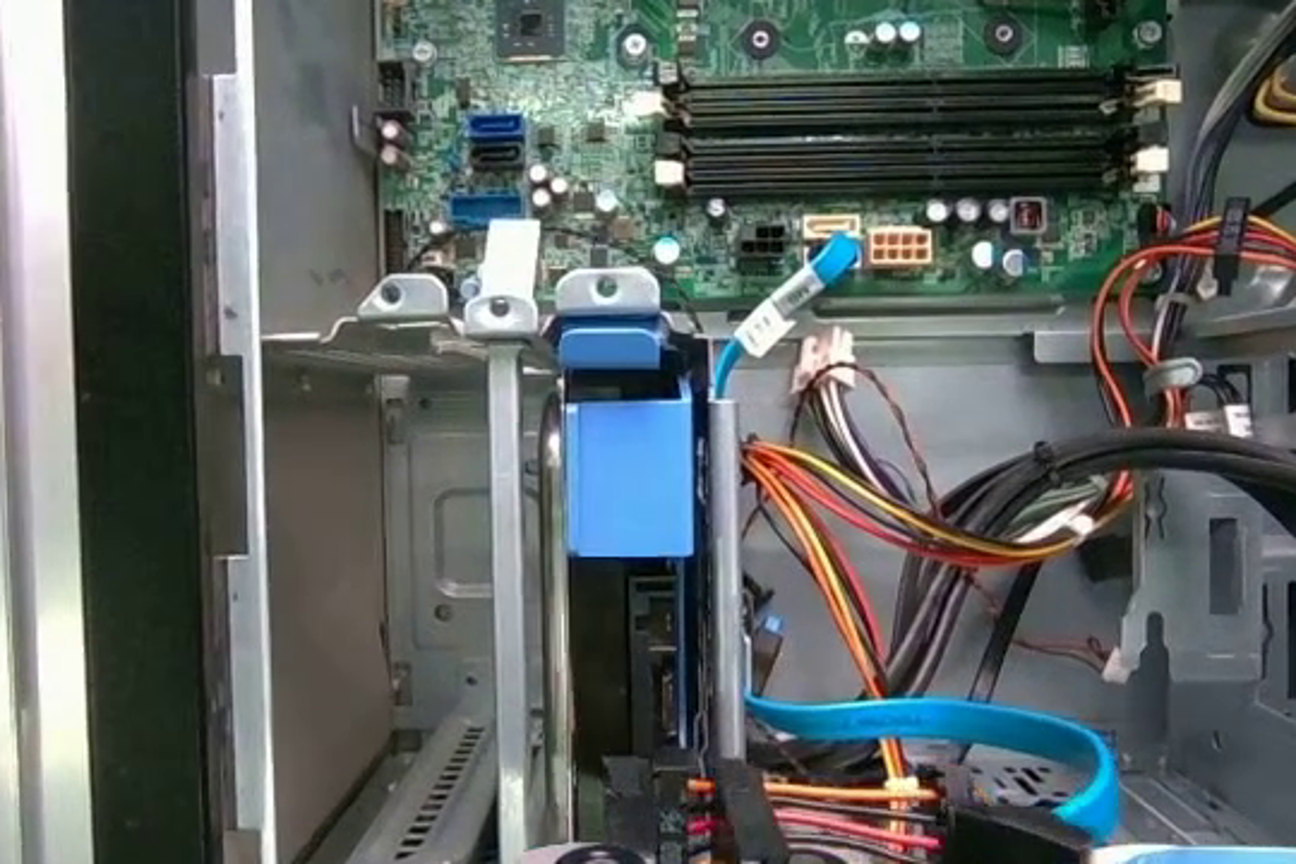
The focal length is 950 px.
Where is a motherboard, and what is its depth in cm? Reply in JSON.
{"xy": [706, 61], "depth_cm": 29.6}
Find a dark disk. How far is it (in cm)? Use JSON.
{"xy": [759, 37], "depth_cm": 29.5}
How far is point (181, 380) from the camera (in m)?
0.145
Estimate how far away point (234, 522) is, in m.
0.152
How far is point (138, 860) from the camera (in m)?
0.147
